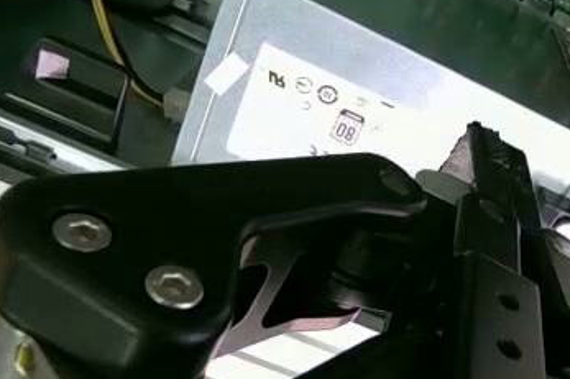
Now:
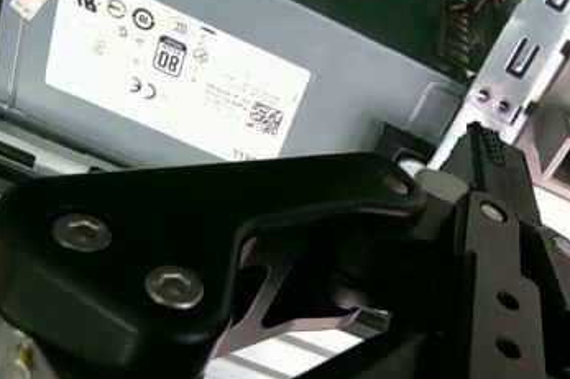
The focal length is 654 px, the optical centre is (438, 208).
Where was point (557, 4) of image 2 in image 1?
out of view
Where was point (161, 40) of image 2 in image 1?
[342, 113]
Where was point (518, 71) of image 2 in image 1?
out of view
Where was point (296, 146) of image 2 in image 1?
hidden
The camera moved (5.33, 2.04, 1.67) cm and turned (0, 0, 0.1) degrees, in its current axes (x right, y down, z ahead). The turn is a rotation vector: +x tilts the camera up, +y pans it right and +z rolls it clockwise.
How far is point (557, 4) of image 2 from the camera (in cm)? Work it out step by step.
Same point in image 1: out of view, so can't triangulate
Estimated depth: about 17.6 cm
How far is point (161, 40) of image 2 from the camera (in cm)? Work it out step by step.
Same point in image 1: (342, 113)
Lens distortion: small
With the camera's turn undone = (342, 113) rotated by (0, 0, -0.1) degrees = (342, 113)
Disparity in x = 342 - 161 = 181 px
Pixels from centre = 342 - 438 = -96 px
Depth = (focal length * move right - pixels from centre * move ahead) / disparity = (654 * 5.33 - (-96) * 1.67) / 181 = (3485.82 - (-160.32)) / 181 = 3646.14 / 181 = 20.1 cm
